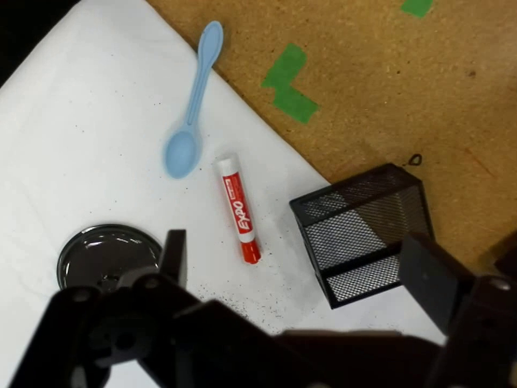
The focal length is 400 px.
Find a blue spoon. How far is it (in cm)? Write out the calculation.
Location: (181, 153)
Edges: (177, 178), (208, 24)
Span in pixels = sqrt((208 - 177)^2 + (178 - 24)^2) = 157 px
Physical span: about 14.6 cm
Depth = focal length * physical span / span in pixels = 400 * 14.6 / 157 = 37.2 cm
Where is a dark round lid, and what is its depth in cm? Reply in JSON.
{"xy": [106, 253], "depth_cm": 41.8}
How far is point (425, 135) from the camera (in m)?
0.397
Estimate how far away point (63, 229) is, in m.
0.416
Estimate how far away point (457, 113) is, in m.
0.388
